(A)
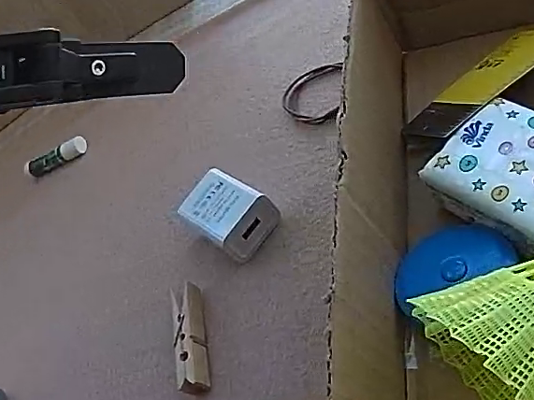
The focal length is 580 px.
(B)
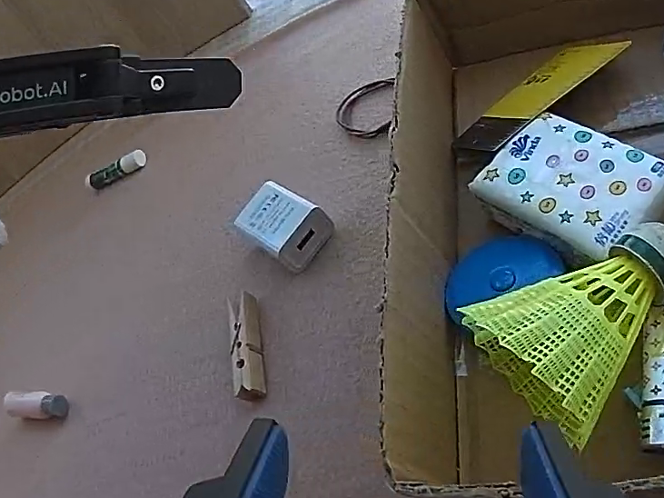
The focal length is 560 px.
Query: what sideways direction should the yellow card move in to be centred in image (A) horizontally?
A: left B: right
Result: A
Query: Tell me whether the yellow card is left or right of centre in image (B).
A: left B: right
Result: B
